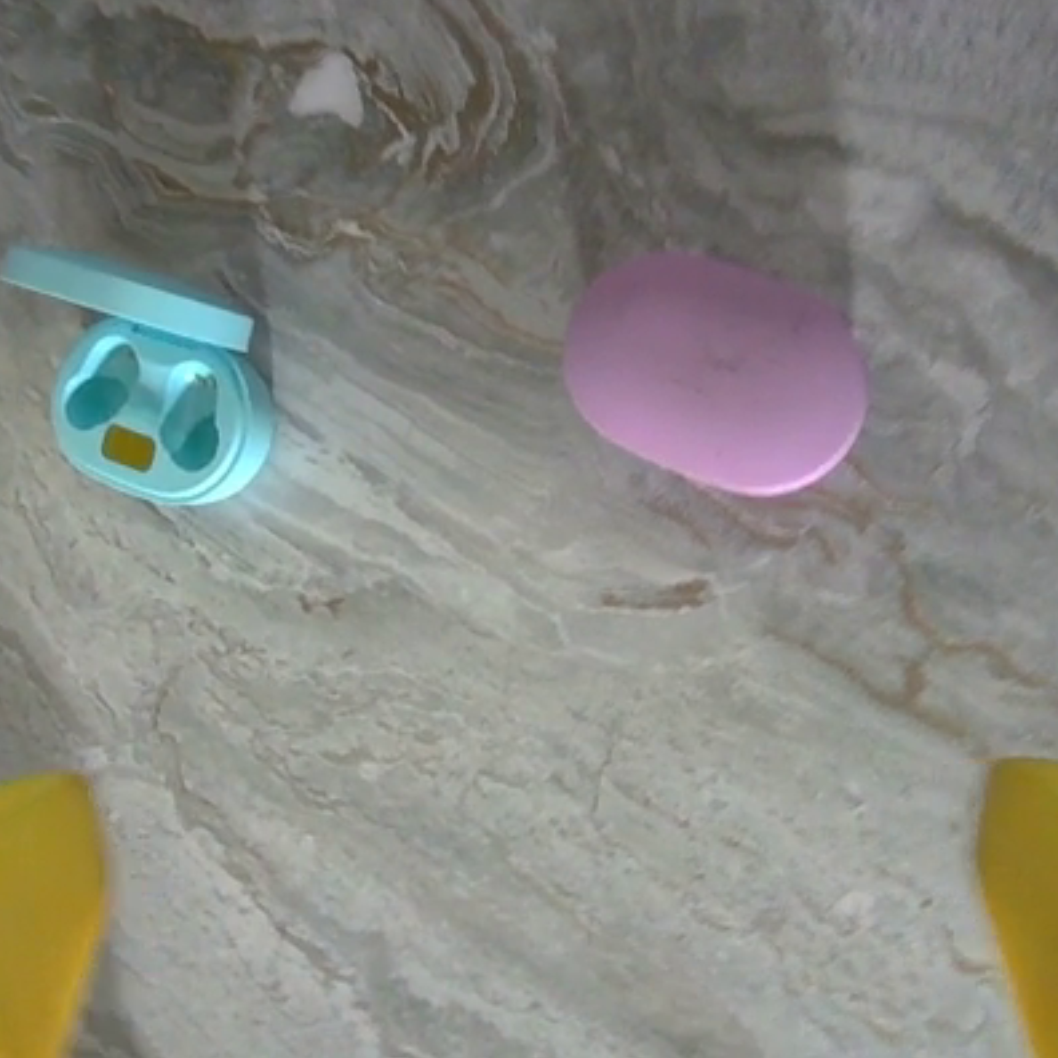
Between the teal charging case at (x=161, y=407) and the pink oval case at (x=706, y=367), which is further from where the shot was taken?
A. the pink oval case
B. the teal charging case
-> B
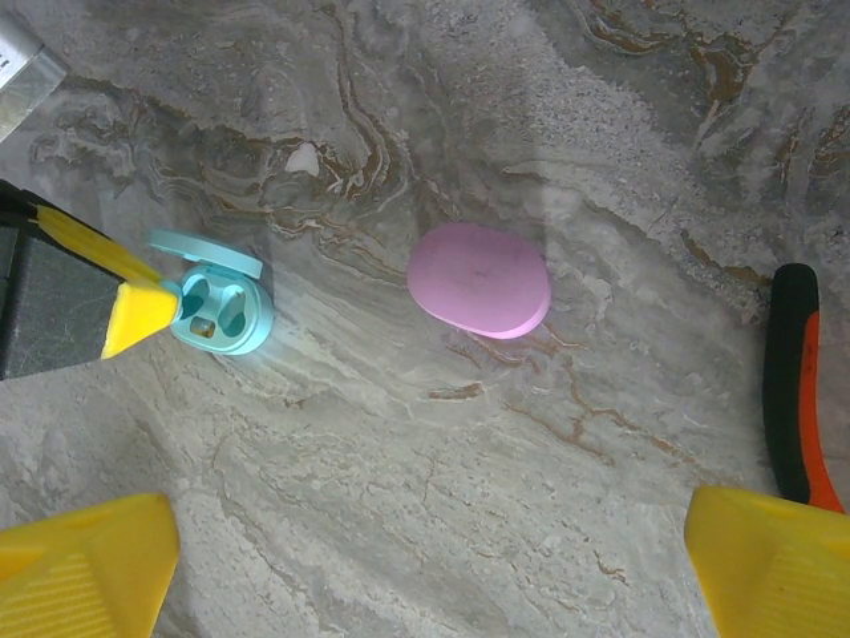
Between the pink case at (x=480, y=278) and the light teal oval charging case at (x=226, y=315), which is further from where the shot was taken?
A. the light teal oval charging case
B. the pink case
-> A
